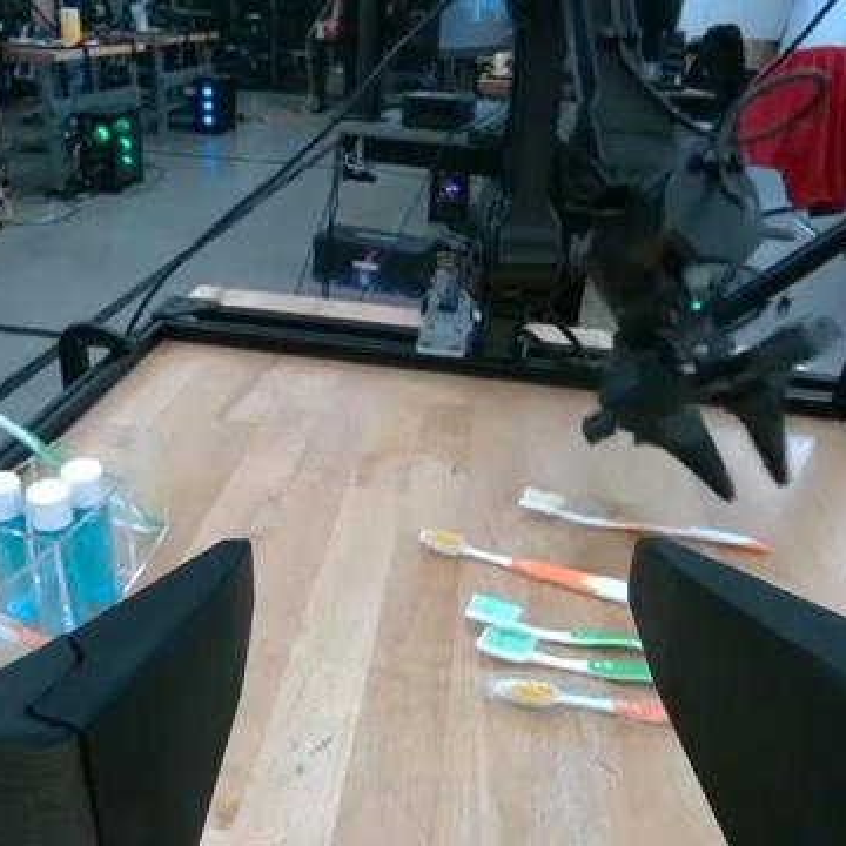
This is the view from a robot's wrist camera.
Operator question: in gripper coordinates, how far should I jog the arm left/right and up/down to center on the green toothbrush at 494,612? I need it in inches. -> Right by 2.7 in / down by 8.5 in.
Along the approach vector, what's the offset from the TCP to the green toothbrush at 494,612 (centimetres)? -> 31.7 cm.
